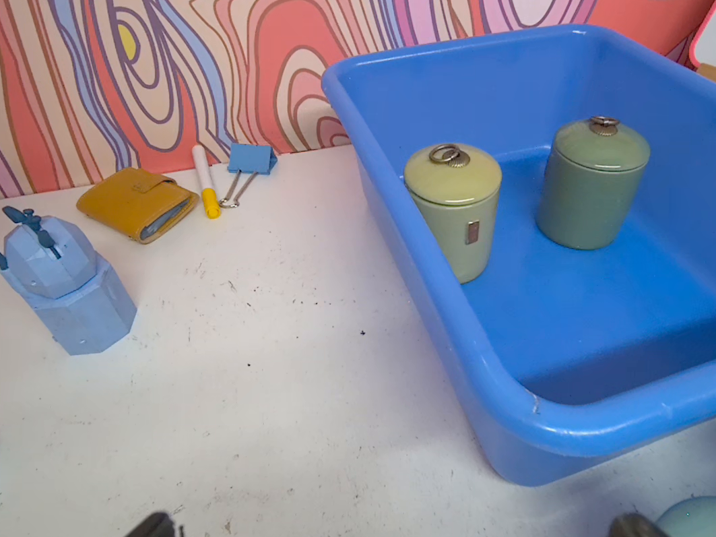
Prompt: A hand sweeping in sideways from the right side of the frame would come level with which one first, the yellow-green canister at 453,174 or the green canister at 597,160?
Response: the green canister

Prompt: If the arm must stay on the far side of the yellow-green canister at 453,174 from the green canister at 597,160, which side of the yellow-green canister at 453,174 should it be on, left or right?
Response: left

